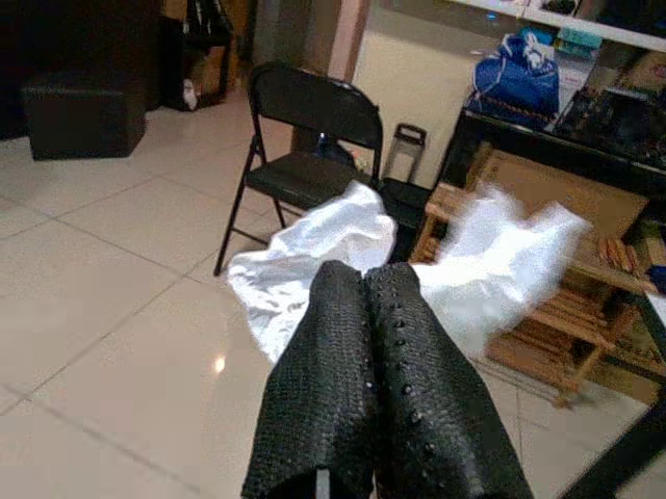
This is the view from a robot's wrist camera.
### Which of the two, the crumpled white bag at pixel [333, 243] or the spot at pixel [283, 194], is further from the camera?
The spot at pixel [283, 194]

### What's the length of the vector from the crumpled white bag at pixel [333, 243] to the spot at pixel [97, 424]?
0.95 m

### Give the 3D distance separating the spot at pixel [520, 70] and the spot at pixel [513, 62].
0.05 m

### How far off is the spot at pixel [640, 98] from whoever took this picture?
1.15 m

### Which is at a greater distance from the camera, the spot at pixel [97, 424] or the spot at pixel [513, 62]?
The spot at pixel [513, 62]

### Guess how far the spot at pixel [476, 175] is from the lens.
1.26 m

